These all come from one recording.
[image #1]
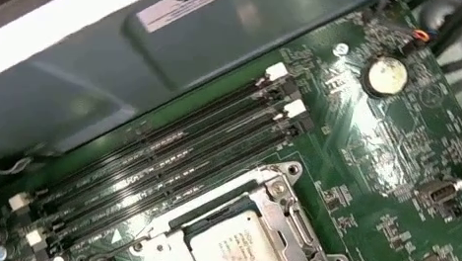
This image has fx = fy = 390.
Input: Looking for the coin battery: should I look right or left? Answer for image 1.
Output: right
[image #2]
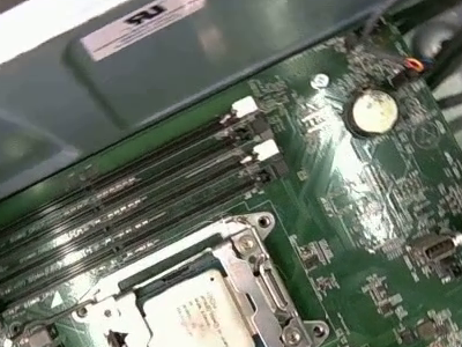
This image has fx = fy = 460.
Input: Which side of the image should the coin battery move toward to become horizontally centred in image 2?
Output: left
